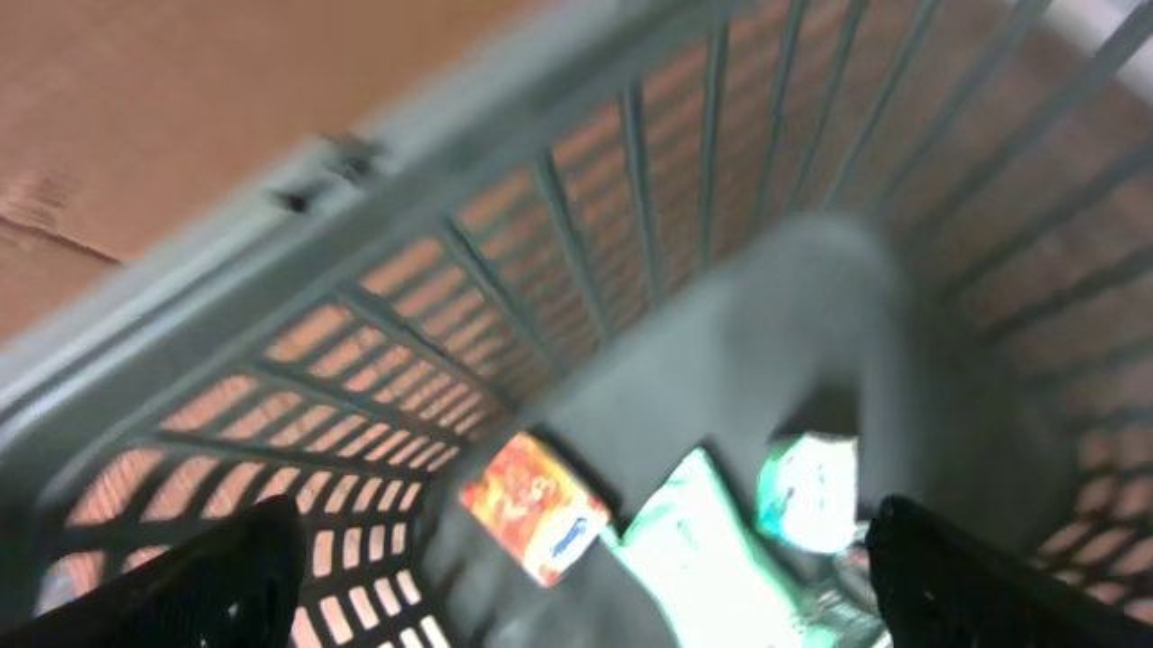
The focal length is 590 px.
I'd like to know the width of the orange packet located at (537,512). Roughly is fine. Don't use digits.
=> three inches
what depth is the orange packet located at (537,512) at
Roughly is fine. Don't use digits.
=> thirteen inches
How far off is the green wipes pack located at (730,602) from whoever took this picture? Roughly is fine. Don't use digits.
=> twelve inches
